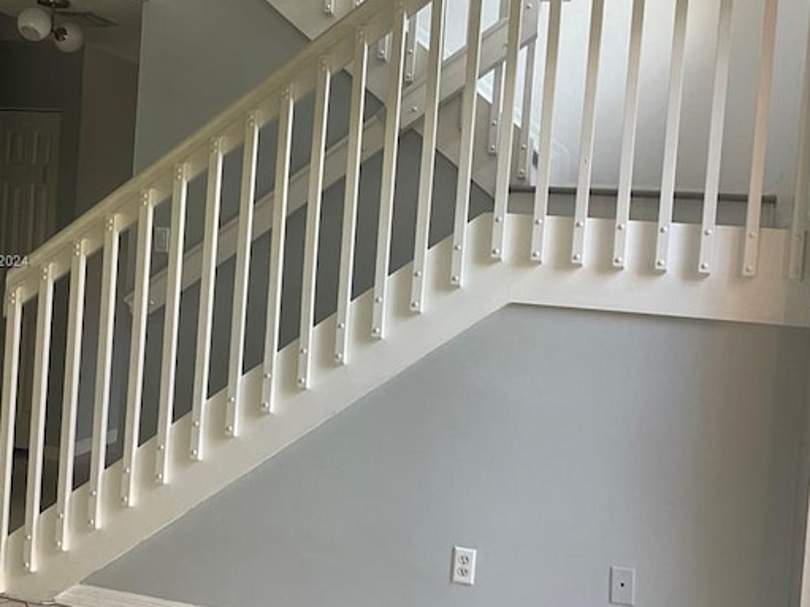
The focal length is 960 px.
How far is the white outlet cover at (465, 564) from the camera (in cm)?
301.0
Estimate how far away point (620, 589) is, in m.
2.873
